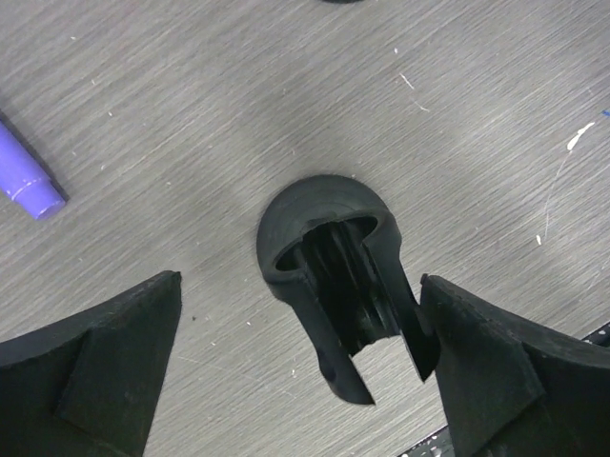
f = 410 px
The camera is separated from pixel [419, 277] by 0.342m.
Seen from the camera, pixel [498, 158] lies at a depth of 0.333m.
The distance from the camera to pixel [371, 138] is 0.330m.
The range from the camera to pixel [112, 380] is 0.094m.
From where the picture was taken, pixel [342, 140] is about 0.329m away.
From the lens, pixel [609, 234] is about 0.342m away.
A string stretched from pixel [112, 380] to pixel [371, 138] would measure 0.276m.
